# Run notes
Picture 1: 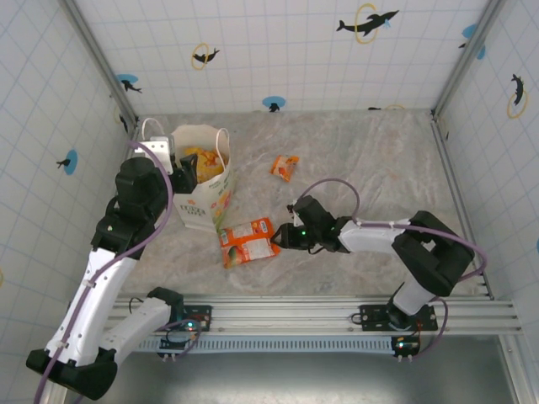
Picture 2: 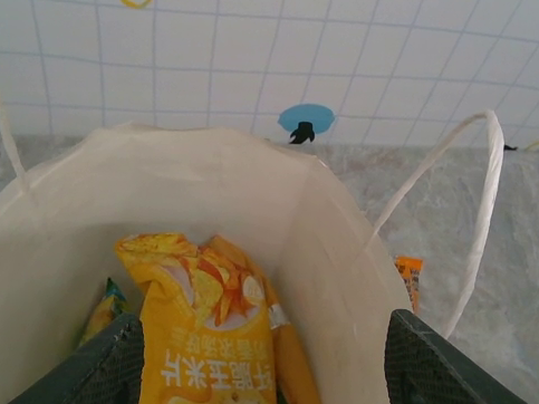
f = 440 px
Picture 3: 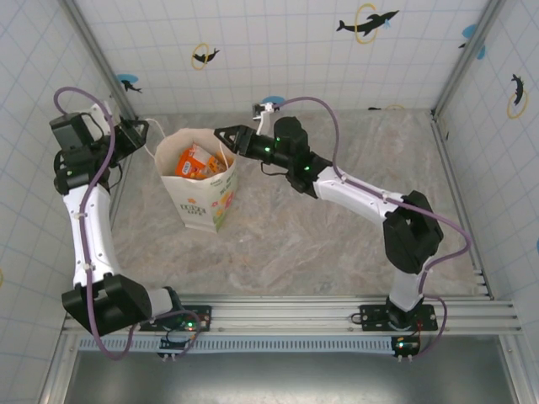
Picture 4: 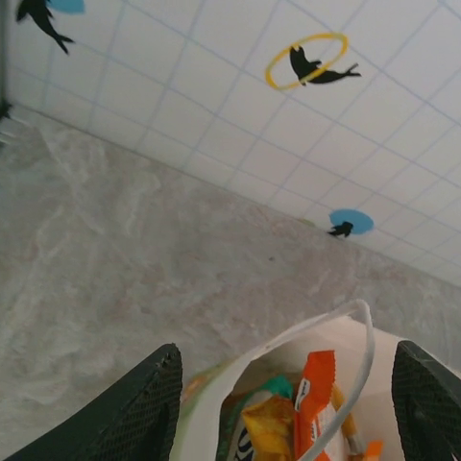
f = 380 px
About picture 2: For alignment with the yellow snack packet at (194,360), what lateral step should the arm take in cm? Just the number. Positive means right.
-3.6

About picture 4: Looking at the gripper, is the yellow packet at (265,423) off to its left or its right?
left

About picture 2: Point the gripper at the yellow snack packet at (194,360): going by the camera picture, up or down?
down

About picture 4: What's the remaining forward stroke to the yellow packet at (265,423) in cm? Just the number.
8.1

